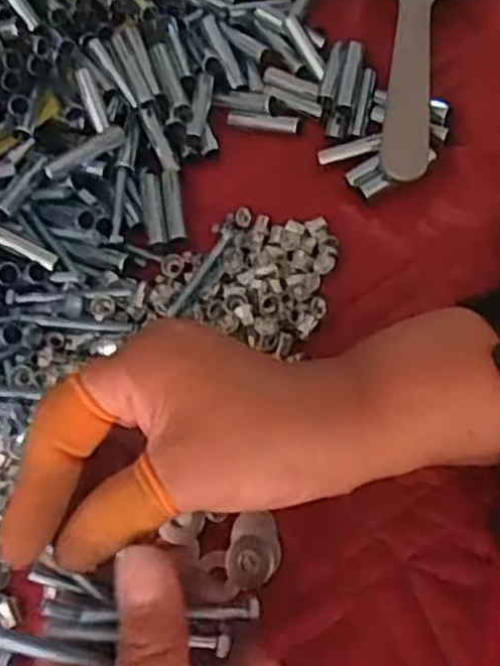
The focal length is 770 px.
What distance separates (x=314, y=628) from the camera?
0.33m

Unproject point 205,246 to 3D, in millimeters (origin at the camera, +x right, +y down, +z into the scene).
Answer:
(-24, -48, 424)

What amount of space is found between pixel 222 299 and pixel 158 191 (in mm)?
80

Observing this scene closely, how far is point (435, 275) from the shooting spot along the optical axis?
1.221 feet

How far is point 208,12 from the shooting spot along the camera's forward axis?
461mm

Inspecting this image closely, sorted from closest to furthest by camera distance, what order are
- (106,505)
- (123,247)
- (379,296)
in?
(106,505)
(379,296)
(123,247)

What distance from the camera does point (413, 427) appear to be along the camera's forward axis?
27.6 centimetres

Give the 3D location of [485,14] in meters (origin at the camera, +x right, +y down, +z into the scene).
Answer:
(0.146, -0.197, 0.443)

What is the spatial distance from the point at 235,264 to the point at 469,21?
0.687ft

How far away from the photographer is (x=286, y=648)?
323 mm

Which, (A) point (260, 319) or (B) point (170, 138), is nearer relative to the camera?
(A) point (260, 319)

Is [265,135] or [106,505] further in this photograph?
[265,135]

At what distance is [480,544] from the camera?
33.3 cm

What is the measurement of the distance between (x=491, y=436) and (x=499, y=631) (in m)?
0.10

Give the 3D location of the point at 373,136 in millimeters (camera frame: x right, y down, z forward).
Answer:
(70, -112, 421)

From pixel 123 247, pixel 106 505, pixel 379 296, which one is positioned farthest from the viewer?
pixel 123 247

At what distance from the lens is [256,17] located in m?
0.46

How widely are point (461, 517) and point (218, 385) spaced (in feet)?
0.44

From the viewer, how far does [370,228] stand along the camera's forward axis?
396 mm

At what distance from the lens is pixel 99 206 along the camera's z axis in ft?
1.43

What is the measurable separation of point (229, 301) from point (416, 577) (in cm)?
15.5

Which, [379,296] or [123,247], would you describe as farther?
[123,247]

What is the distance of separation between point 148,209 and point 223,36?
4.84 inches
